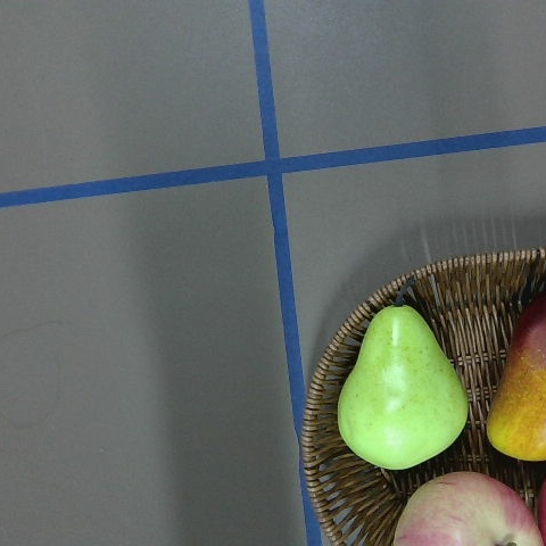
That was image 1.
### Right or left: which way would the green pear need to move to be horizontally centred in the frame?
left

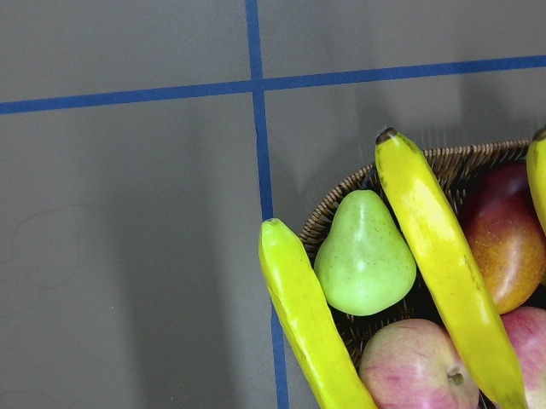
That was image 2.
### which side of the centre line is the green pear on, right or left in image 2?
right

